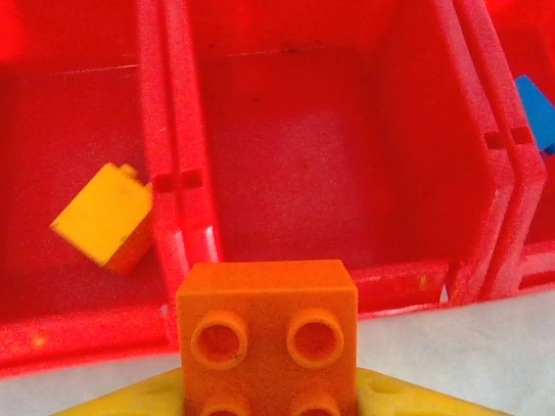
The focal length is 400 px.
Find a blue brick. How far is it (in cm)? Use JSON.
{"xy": [542, 114], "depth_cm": 20.0}
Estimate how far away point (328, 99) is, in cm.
23.3
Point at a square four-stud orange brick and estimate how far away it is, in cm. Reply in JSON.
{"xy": [266, 339], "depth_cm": 7.1}
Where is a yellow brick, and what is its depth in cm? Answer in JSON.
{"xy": [100, 215], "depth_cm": 17.9}
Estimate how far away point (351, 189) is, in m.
0.22
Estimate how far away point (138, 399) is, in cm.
7.4
